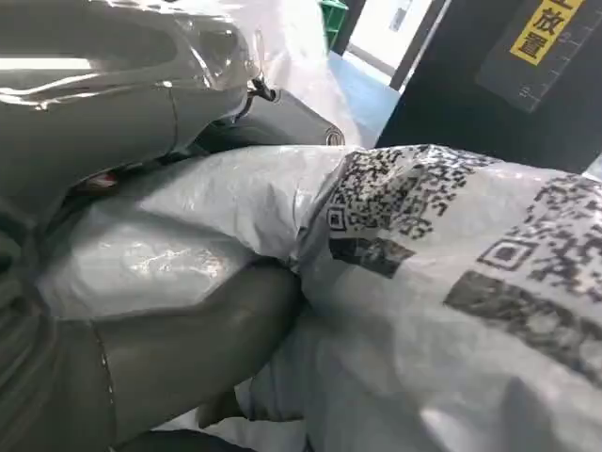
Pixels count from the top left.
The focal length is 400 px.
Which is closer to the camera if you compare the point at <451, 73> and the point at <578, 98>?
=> point at <578, 98>
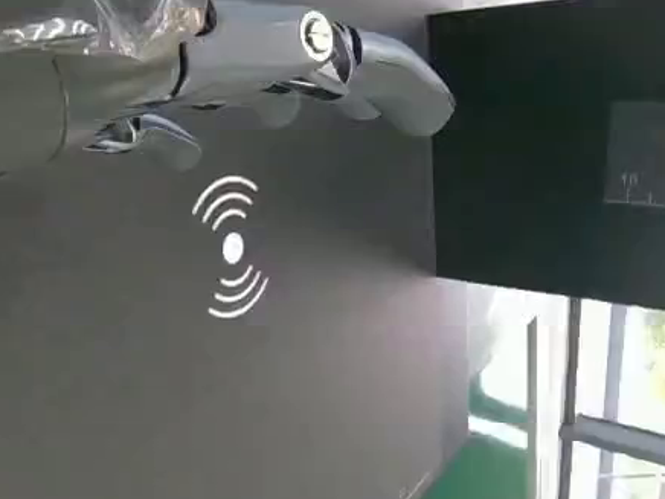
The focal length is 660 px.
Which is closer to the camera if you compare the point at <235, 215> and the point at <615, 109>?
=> point at <235, 215>
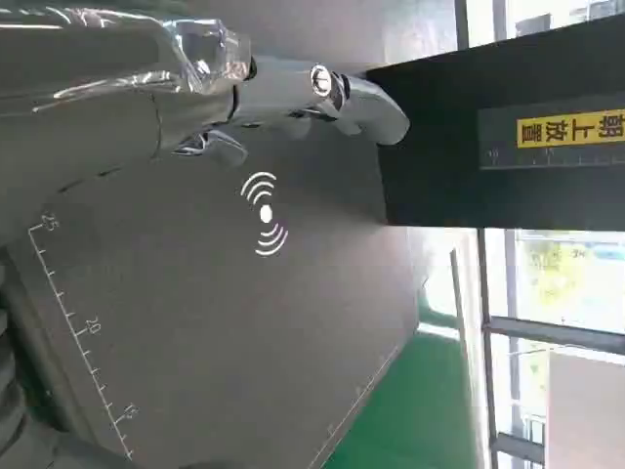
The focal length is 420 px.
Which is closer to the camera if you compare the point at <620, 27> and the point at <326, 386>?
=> point at <620, 27>
